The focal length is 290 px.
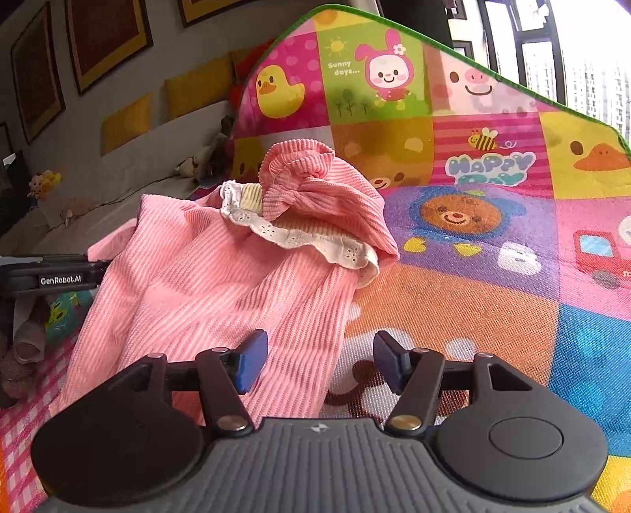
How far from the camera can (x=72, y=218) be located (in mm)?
1217

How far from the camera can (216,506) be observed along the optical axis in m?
0.033

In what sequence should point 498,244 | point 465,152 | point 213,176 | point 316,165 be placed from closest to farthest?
point 316,165 → point 498,244 → point 465,152 → point 213,176

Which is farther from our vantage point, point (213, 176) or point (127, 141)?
point (127, 141)

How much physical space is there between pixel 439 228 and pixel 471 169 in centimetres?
22.0

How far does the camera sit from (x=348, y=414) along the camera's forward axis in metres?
0.136

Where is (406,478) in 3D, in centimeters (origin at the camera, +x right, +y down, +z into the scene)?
(1.5, 3.7, 4.0)

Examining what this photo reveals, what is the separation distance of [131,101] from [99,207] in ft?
2.141

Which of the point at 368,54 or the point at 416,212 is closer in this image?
the point at 416,212

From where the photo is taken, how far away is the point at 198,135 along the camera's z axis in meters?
1.157

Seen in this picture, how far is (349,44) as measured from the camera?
16.72 inches

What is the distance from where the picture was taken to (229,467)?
0.140ft

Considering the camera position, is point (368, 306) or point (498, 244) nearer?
point (368, 306)

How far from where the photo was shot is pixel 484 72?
14.69 inches

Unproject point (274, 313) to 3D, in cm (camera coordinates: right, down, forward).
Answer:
(-2.4, 2.5, 15.4)

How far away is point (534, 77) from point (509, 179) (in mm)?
3042

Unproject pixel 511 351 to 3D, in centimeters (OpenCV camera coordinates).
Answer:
(10.9, 4.8, 13.6)

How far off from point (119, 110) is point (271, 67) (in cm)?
143.7

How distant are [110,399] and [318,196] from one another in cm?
15.7

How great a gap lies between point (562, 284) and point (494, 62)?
151.71 inches

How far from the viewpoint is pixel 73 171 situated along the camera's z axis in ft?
4.894

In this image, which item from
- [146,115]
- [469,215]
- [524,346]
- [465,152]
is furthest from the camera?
[146,115]

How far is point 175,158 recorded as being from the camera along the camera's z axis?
1.207 m
